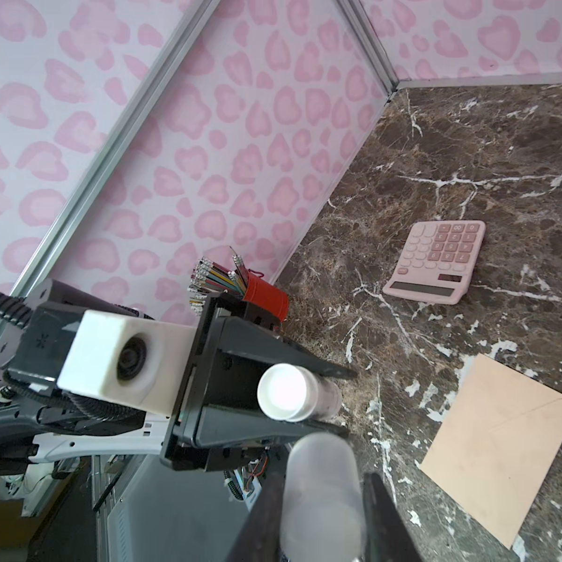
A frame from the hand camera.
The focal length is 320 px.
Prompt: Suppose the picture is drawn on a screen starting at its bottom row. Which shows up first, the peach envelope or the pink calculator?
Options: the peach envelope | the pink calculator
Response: the peach envelope

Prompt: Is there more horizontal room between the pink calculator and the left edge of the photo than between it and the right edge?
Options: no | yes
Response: yes

